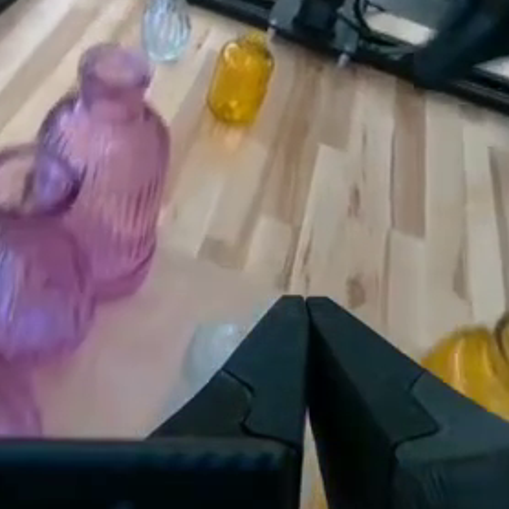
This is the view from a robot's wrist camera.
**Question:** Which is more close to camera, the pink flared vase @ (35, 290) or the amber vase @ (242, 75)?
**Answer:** the pink flared vase

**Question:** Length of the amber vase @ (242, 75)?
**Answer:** ~4.1 inches

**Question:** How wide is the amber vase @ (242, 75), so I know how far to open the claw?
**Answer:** ~2.4 inches

